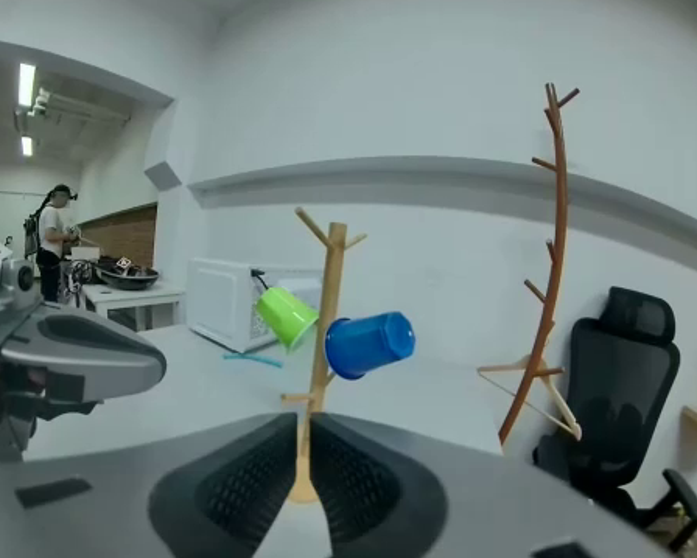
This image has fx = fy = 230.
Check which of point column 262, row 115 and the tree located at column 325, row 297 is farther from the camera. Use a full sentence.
Seen from the camera, of point column 262, row 115 and the tree located at column 325, row 297 the further one is point column 262, row 115.
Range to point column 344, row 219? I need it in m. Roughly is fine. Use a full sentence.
The range from the camera to point column 344, row 219 is 1.12m.
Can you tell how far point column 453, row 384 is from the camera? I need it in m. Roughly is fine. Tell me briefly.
The camera is separated from point column 453, row 384 by 0.64m.
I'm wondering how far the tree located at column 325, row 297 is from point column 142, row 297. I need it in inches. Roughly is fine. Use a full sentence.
Going straight from point column 142, row 297 to the tree located at column 325, row 297 covers 51in.
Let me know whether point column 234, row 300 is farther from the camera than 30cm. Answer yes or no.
yes
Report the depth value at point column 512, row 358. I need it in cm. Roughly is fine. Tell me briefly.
The depth of point column 512, row 358 is 87cm.
